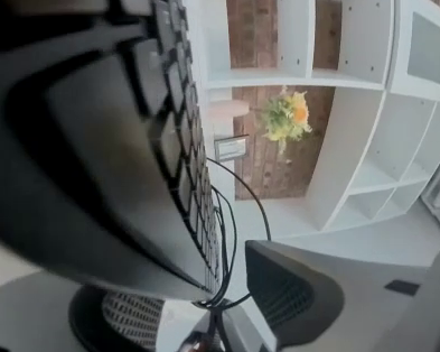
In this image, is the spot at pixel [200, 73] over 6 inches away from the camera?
yes

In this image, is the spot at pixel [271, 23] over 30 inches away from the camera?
no

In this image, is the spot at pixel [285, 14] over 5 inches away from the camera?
yes

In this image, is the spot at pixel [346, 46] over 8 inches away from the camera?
yes

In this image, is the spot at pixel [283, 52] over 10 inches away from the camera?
yes

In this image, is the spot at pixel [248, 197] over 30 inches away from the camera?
yes

